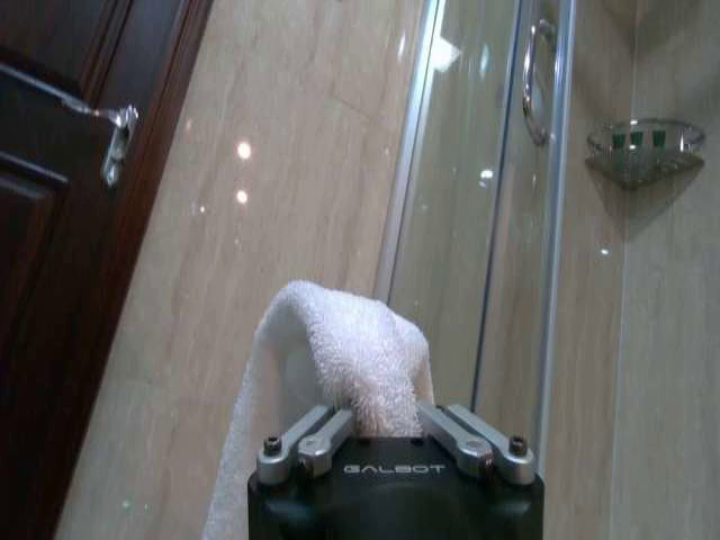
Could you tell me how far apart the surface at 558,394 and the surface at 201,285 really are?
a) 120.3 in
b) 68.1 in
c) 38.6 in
c
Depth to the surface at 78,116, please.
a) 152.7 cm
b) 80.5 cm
b
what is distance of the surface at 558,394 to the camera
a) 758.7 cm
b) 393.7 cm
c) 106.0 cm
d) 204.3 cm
c
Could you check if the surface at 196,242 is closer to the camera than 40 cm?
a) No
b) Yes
a
